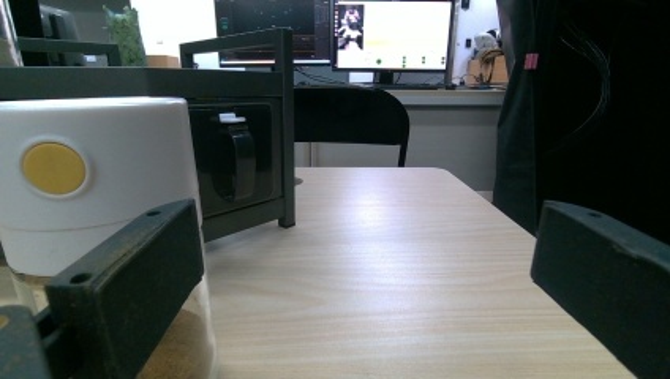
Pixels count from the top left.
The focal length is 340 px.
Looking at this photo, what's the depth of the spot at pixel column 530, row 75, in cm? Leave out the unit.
122.7
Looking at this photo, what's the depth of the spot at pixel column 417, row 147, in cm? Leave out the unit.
167.8
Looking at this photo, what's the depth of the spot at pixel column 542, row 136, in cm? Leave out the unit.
126.9
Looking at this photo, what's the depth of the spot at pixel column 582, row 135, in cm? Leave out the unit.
118.8
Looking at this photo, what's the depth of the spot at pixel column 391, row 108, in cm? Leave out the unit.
100.9
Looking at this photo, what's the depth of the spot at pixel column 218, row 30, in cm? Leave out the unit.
180.7
